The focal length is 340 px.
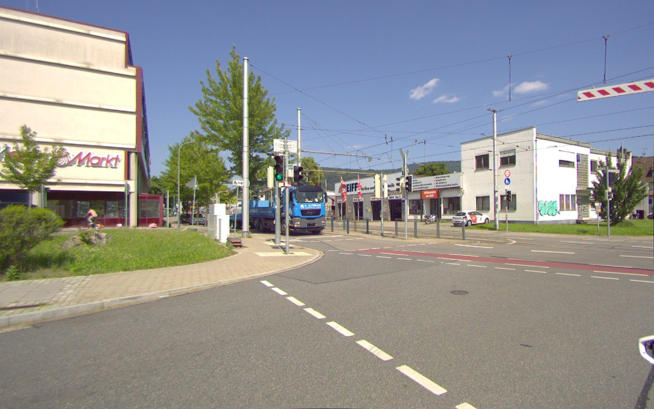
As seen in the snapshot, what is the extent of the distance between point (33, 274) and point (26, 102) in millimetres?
33051

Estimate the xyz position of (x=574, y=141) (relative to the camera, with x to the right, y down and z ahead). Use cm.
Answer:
(2550, -652, 3495)

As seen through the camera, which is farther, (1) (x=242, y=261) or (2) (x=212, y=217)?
(2) (x=212, y=217)

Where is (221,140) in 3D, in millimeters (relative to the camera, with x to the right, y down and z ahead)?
(-6713, -3972, 20828)

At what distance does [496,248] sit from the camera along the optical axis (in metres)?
13.1

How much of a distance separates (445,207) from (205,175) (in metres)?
28.0

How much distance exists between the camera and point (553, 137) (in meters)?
33.2

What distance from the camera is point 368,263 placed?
9332mm

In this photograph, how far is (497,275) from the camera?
7824mm

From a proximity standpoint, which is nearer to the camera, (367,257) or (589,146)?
(367,257)

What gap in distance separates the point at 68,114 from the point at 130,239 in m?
28.4

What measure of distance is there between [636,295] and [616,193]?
26.5 meters

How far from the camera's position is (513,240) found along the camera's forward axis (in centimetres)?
1676

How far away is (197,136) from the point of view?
68.7ft

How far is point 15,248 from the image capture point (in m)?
6.60

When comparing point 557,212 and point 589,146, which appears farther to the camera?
point 589,146

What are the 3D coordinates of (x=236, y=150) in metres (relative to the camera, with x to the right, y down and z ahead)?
(-5.93, -3.46, 21.48)

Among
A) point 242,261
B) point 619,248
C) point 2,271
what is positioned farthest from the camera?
point 619,248

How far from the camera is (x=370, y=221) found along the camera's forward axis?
4391cm

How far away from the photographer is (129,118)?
33443 millimetres

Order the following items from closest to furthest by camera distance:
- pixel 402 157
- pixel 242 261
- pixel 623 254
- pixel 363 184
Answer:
pixel 242 261 < pixel 623 254 < pixel 402 157 < pixel 363 184

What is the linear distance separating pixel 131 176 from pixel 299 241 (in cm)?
2616

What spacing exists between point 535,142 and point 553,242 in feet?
64.5
